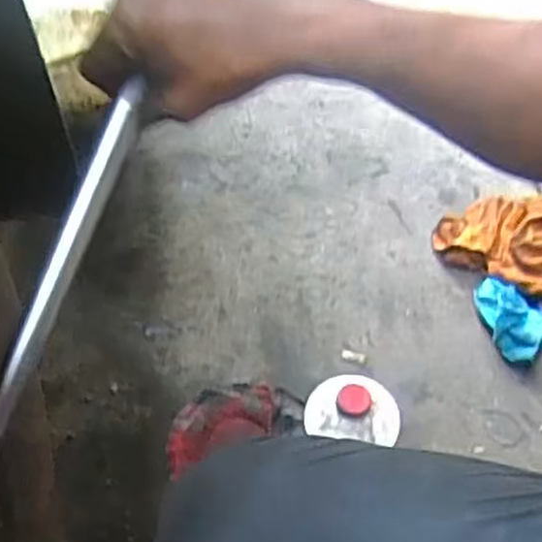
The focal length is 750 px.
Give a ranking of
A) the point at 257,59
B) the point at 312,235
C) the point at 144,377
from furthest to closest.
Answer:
the point at 312,235 > the point at 144,377 > the point at 257,59

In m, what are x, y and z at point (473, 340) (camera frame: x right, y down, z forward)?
(0.249, 0.085, 0.935)

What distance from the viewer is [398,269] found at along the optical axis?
3.317 feet

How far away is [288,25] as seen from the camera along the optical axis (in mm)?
383

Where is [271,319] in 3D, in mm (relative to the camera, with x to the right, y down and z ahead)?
(0, 61, 959)

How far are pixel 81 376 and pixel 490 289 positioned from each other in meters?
0.513

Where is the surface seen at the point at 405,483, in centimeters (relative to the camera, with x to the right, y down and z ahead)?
(7.8, 12.2, 44.1)

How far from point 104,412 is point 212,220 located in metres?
0.325

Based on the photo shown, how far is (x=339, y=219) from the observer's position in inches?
41.73

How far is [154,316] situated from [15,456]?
0.359 m

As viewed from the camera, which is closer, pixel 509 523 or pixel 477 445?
pixel 509 523

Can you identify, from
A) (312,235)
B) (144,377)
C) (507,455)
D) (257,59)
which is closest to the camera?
(257,59)

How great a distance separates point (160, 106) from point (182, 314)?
0.588 metres

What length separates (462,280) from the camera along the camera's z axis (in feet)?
3.220

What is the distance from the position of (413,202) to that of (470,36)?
67.6 cm

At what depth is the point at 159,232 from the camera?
3.506 feet

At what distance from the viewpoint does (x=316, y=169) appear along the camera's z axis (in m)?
1.116

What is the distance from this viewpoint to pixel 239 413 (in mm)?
874

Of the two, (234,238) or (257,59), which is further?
(234,238)

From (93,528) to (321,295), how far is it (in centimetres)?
39.6

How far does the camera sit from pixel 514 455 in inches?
33.41

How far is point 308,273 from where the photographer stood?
3.301 feet

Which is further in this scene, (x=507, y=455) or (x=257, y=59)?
(x=507, y=455)
